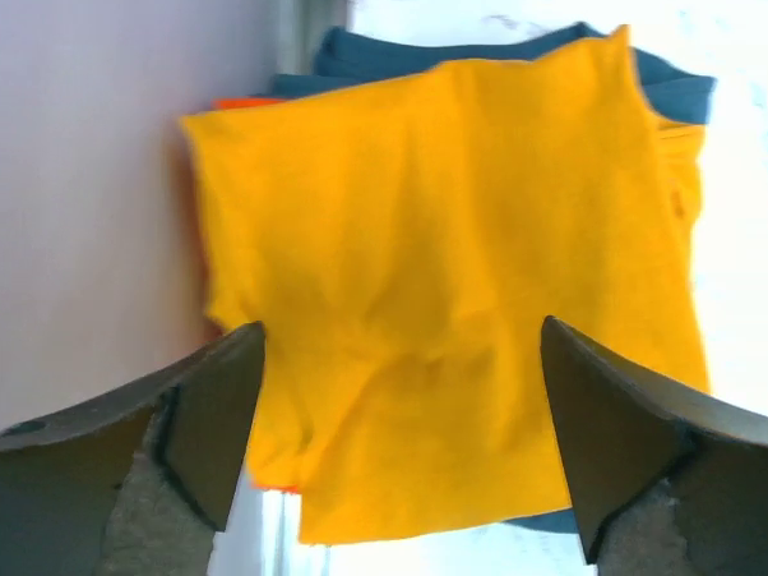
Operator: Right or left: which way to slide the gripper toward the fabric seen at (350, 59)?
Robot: left
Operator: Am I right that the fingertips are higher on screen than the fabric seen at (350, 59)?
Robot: nope
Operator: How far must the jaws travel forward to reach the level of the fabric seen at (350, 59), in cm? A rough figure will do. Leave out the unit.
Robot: 22
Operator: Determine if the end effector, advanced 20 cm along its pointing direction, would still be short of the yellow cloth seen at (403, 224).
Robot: nope
